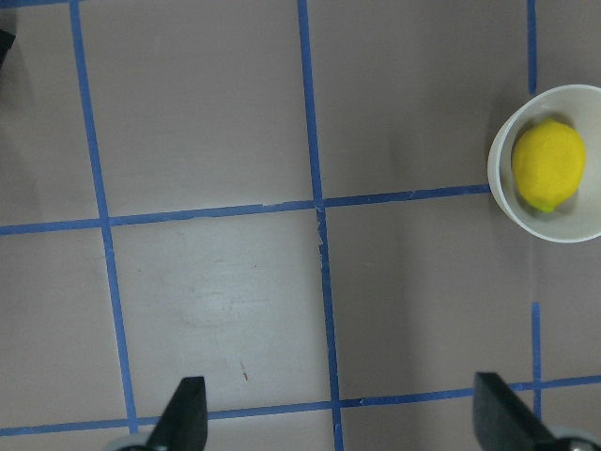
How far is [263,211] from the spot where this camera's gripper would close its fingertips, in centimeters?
33.7

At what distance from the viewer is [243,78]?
466 millimetres

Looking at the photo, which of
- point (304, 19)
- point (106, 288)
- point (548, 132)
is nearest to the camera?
point (548, 132)

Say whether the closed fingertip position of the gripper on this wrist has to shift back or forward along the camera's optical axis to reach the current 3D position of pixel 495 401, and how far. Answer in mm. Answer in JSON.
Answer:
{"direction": "back", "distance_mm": 33}

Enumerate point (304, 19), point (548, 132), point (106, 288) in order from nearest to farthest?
point (548, 132) → point (304, 19) → point (106, 288)

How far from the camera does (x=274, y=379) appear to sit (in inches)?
20.05

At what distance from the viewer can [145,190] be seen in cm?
47.9

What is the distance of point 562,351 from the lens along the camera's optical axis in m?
0.512

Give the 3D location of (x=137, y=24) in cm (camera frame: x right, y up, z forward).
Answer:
(-17.4, 21.3, 45.7)

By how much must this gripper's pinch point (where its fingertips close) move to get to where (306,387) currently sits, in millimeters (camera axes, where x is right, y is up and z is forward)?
(-8, -131, 351)

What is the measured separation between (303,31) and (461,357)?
16.04 inches

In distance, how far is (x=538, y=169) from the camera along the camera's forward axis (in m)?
0.430

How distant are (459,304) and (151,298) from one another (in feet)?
1.157

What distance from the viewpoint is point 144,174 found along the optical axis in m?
0.477

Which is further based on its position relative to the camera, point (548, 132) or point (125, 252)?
point (125, 252)

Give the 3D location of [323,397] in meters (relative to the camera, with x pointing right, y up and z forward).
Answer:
(0.024, -0.201, 0.513)

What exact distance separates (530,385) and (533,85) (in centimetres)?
34.5

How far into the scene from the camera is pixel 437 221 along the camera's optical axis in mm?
489

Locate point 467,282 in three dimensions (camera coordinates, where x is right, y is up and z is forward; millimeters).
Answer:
(188, -63, 499)

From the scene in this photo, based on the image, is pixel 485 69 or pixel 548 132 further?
pixel 485 69

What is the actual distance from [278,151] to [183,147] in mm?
103

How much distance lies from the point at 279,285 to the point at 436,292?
180 millimetres

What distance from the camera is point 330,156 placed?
0.478 m

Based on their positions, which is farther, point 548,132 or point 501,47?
point 501,47

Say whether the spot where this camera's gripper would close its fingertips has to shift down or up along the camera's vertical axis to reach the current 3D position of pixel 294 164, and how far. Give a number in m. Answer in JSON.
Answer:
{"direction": "up", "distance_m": 0.126}

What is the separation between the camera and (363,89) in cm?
46.9

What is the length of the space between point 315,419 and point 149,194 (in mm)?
324
